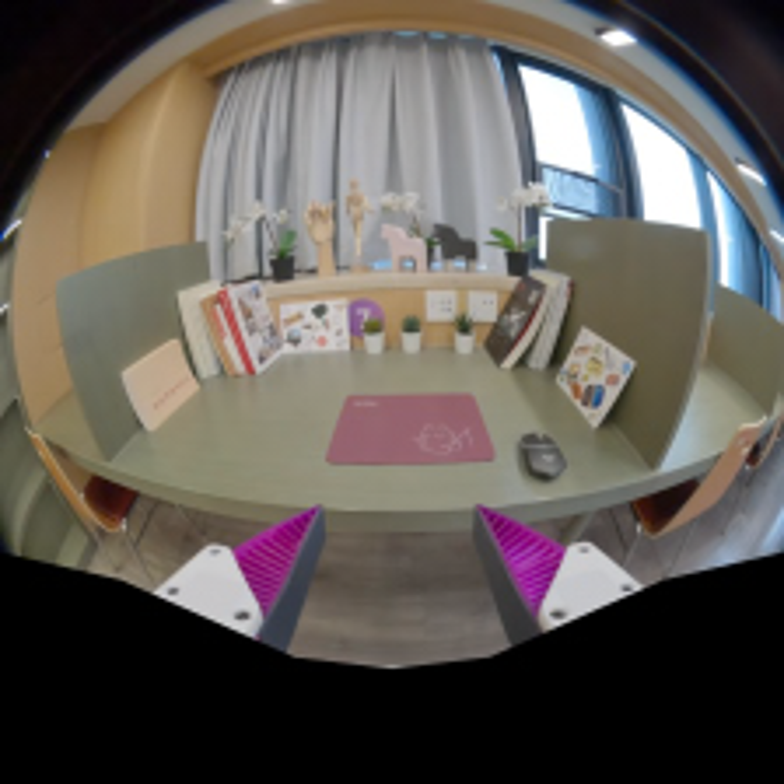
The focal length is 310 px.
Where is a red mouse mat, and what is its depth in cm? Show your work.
Location: (414, 428)
Opposite edges: (337, 428), (484, 428)
Apparent size = 484 - 337 = 147 px
True size ≈ 25.7 cm
Depth = focal length * true size / apparent size = 310 * 25.7 / 147 = 54.2 cm
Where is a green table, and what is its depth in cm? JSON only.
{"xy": [211, 449], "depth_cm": 48.3}
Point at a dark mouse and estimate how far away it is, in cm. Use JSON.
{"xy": [540, 456], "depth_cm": 39.8}
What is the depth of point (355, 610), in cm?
83.4
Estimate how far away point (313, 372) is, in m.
0.763
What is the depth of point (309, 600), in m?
0.862
